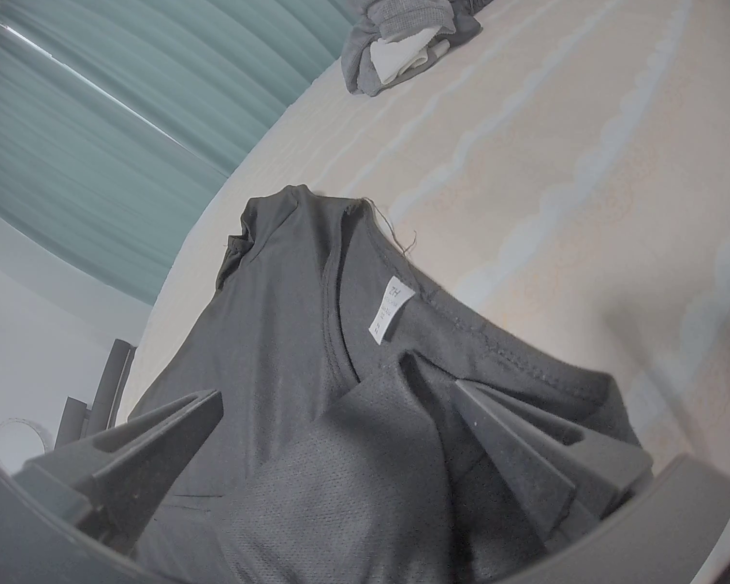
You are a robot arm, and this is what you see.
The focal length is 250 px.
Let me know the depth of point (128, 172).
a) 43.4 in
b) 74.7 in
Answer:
a)
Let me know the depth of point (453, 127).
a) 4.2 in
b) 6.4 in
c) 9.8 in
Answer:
b)
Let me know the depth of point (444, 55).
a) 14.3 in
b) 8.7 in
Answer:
b)
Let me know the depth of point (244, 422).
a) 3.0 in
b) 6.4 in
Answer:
b)
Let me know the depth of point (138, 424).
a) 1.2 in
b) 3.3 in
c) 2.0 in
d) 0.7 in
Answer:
c)
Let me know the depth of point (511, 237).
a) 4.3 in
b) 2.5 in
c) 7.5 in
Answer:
a)
